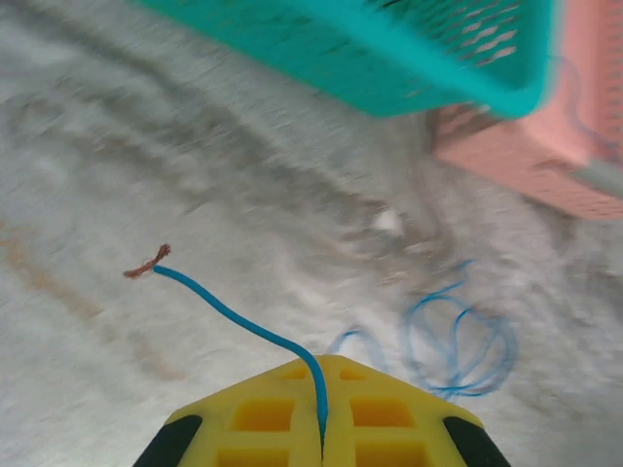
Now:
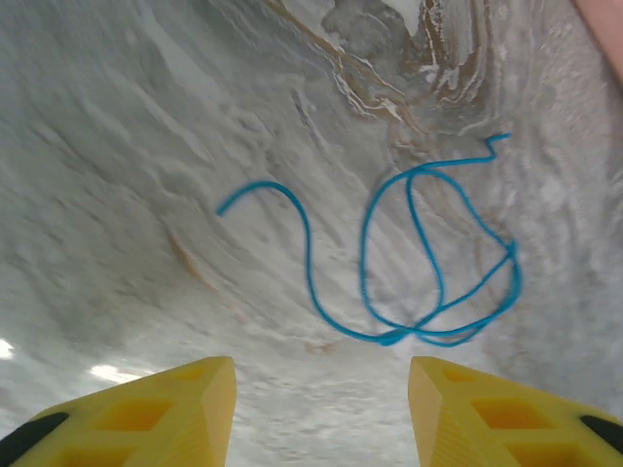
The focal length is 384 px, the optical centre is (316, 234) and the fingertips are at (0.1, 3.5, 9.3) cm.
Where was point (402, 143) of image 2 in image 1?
[413, 288]
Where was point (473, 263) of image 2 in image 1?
[478, 338]
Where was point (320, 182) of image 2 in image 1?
[377, 322]
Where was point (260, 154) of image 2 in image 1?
[343, 320]
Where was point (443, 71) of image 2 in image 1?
[424, 244]
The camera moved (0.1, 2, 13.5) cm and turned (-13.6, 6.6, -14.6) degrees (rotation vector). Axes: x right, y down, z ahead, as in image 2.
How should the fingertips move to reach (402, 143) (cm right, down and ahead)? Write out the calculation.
In image 1: (413, 288)
Lens distortion: small
With the camera's turn undone = (413, 288) rotated by (13.6, -6.6, 14.6) degrees = (362, 214)
Parallax in y = 214 - 143 = 71 px
Pixels from centre = 214 - 234 = -20 px
Depth = (focal length × move down - pixels from centre × move ahead) / parallax = (384 × 2 - (-20) × 13.5) / 71 = (768 - (-270)) / 71 = 1038 / 71 = 14.6 cm
Right of the camera = (x - centre x) × depth / focal length = (402 - 316) × 14.6 / 384 = 3.3 cm
Down from the camera = (y - centre y) × depth / focal length = (143 - 234) × 14.6 / 384 = -3.5 cm
Offset = (right, down, depth) - fingertips = (3.3, -3.5, 14.6) - (0.1, 3.5, 9.3) = (3.2, -7.0, 5.3) cm
Would closing now pinch that exact spot? no
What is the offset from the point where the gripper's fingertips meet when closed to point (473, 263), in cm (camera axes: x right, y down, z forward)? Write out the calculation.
In image 1: (478, 338)
Lens distortion: small
With the camera's turn undone = (478, 338) rotated by (13.6, -6.6, 14.6) degrees = (405, 272)
Parallax in x = 405 - 473 = -68 px
Pixels from centre = 405 - 316 = 89 px
Depth = (focal length × move right - pixels from centre × move ahead) / parallax = (384 × 0.1 - 89 × 13.5) / (-68) = (38.4 - 1201.5) / (-68) = -1163.1 / (-68) = 17.1 cm
Right of the camera = (x - centre x) × depth / focal length = (473 - 316) × 17.1 / 384 = 7.0 cm
Down from the camera = (y - centre y) × depth / focal length = (263 - 234) × 17.1 / 384 = 1.3 cm
Offset = (right, down, depth) - fingertips = (7.0, 1.3, 17.1) - (0.1, 3.5, 9.3) = (6.9, -2.2, 7.8) cm
Would closing now pinch that exact spot? no
